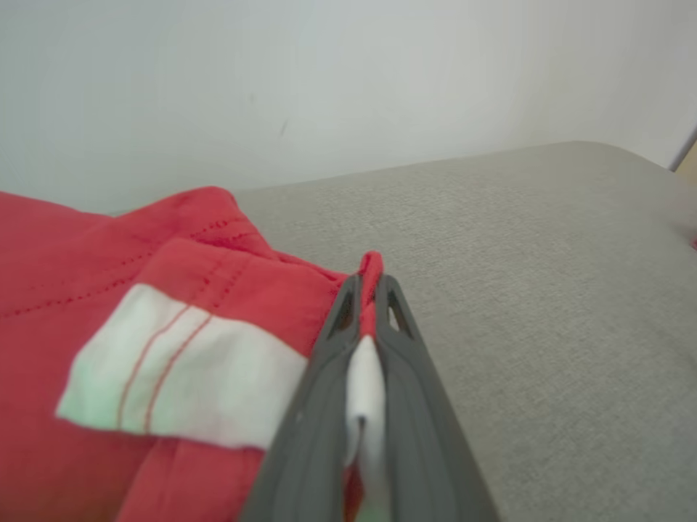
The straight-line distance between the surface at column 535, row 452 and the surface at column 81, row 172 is 17.2 inches.
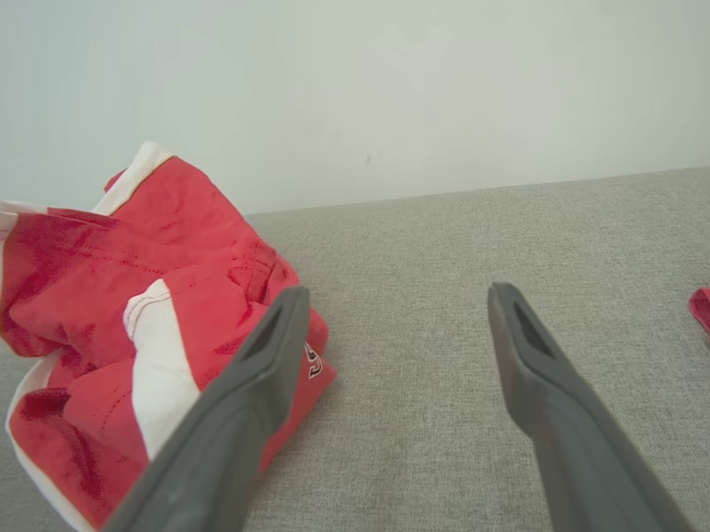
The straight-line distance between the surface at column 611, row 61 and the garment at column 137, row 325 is 20.1 inches.
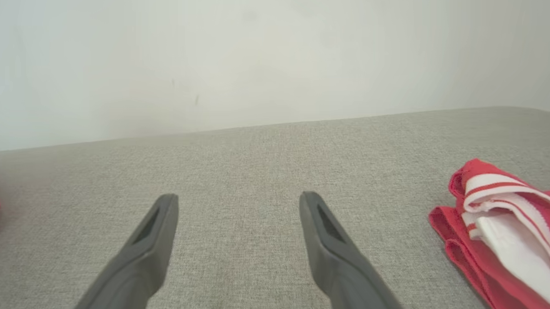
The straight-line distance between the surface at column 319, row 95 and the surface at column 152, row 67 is 10.9 inches.
